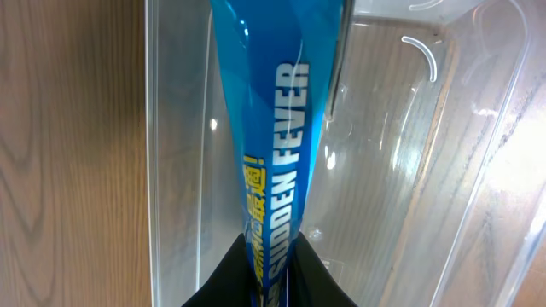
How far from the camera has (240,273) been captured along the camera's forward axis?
67 millimetres

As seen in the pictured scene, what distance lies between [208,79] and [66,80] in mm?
151

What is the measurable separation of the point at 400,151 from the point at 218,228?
15.8 centimetres

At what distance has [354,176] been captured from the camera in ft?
0.619

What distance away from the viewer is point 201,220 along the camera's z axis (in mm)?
244

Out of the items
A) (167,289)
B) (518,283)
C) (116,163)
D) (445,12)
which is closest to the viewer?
(445,12)

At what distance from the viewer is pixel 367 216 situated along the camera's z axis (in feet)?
0.633

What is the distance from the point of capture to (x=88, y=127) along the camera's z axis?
0.853 feet

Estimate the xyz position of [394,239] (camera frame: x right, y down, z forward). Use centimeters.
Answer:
(8.6, 6.0, 19.1)

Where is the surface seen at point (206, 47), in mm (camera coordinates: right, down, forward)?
(-47, -76, 201)

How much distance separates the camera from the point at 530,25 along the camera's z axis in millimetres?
139

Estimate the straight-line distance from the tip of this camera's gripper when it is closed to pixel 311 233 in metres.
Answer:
0.123

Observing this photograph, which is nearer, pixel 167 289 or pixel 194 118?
pixel 194 118

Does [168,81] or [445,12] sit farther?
[168,81]

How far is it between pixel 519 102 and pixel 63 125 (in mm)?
360

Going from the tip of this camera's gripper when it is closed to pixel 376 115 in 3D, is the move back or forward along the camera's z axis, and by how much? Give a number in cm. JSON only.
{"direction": "forward", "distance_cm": 7.9}

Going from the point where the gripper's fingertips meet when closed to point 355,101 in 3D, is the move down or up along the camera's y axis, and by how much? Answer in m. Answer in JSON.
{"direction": "up", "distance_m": 0.067}

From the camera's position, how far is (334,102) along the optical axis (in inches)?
7.09

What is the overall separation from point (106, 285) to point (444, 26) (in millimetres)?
398

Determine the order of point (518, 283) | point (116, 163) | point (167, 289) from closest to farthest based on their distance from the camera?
1. point (518, 283)
2. point (116, 163)
3. point (167, 289)

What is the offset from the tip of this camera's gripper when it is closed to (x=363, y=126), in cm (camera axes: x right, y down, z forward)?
(6.0, -5.1, 8.3)

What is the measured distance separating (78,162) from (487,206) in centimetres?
34.6

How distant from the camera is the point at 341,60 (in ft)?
0.564

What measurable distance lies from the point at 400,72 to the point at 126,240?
0.954ft

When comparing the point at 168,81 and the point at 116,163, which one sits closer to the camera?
the point at 168,81

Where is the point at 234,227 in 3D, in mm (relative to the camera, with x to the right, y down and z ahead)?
(-31, 64, 235)

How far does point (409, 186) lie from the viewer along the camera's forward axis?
0.585 feet
